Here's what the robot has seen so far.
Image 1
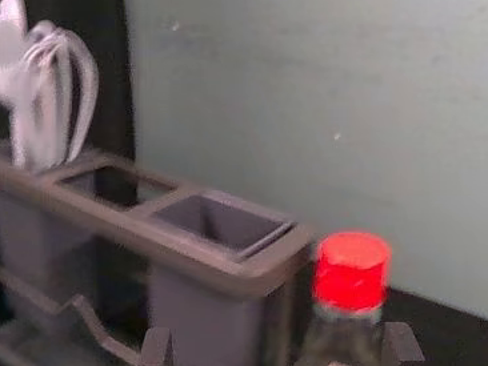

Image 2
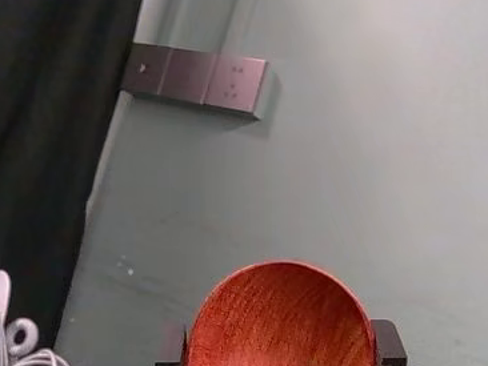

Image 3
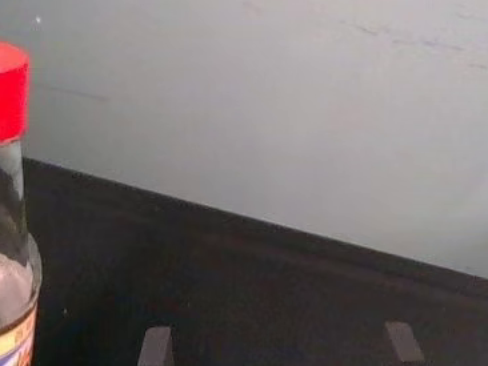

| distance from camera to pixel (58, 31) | 68.7 cm |
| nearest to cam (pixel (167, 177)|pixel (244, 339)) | pixel (244, 339) |
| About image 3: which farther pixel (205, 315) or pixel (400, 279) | pixel (400, 279) |
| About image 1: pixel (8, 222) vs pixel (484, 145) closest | pixel (8, 222) |
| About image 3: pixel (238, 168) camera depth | 75.7 cm |
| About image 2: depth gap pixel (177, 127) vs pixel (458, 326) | 21.4 cm |
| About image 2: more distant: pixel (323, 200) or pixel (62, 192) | pixel (62, 192) |
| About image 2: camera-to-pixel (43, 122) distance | 84.6 cm |
